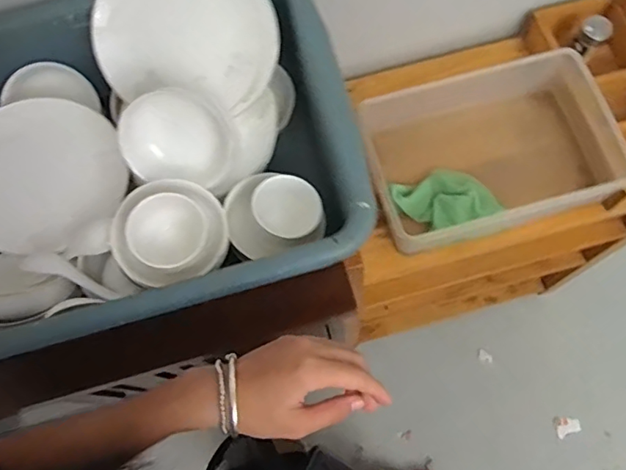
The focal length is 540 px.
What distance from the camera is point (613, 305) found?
1.437 m

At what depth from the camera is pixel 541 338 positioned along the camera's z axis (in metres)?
1.484

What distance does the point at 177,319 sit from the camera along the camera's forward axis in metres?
0.648

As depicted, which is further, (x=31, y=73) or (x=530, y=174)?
(x=530, y=174)

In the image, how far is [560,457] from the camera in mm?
1465

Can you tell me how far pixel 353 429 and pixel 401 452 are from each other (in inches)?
5.56

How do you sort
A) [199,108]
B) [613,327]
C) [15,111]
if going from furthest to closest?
[613,327]
[15,111]
[199,108]

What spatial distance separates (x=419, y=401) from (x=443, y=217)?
833 mm

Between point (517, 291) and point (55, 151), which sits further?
point (517, 291)

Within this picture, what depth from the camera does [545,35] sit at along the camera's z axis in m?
0.902

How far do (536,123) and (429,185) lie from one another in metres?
0.214

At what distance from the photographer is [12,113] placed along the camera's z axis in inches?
24.87

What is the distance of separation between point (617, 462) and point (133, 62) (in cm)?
157.7

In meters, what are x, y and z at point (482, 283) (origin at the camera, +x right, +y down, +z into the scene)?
(0.392, 0.113, 1.232)

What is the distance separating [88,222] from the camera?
0.585 metres

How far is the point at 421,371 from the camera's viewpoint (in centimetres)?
150.7

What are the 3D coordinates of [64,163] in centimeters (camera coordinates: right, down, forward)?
(-29.6, -8.5, 65.1)

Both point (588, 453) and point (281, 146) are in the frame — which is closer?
point (281, 146)

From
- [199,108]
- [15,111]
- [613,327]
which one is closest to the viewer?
[199,108]

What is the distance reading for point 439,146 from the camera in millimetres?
912

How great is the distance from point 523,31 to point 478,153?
255 millimetres

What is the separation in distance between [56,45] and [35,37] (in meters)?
0.022

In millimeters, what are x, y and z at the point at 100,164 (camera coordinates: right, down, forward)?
(-258, -86, 664)
